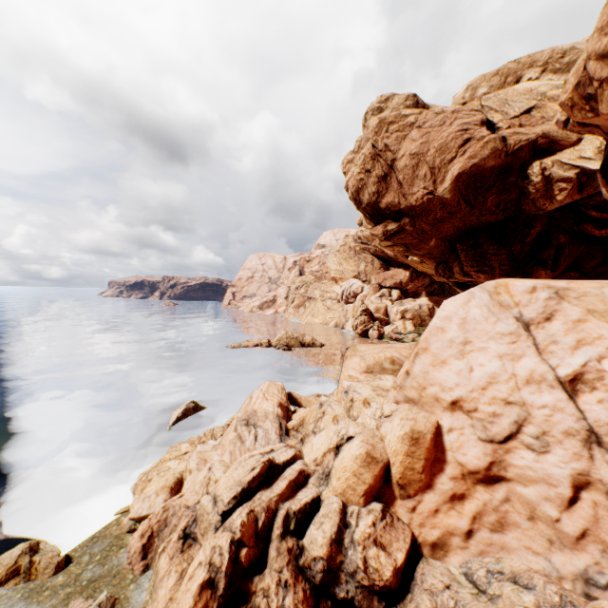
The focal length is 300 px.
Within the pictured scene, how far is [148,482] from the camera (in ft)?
43.2

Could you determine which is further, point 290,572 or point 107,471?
point 107,471

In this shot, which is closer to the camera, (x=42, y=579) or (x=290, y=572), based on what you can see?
(x=290, y=572)

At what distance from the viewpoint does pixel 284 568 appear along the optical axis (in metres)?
7.64

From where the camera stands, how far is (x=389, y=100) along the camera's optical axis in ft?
155

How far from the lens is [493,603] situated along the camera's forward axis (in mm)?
6328

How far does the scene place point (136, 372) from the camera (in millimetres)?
35344

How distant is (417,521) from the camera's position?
8.52 metres

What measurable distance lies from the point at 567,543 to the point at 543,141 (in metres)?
34.5

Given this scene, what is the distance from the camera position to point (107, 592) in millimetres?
9070

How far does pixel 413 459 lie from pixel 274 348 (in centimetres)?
4485

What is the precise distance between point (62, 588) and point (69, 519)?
426cm

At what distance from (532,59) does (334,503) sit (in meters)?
52.2

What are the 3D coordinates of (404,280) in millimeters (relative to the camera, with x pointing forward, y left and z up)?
(75750, -24974, 5800)

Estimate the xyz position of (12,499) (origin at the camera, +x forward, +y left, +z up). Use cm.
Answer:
(1451, 1390, -932)

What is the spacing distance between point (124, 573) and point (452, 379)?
12.3 m

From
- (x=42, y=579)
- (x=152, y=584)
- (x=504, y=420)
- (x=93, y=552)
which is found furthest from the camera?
(x=93, y=552)

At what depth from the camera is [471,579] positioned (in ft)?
24.6

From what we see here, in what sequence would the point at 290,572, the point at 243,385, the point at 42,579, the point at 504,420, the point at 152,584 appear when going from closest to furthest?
1. the point at 290,572
2. the point at 504,420
3. the point at 152,584
4. the point at 42,579
5. the point at 243,385

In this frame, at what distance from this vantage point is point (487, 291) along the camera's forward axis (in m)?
9.17

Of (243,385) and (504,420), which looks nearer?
(504,420)

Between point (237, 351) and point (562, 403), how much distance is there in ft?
146

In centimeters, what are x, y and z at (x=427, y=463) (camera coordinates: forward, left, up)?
(840, -340, -440)
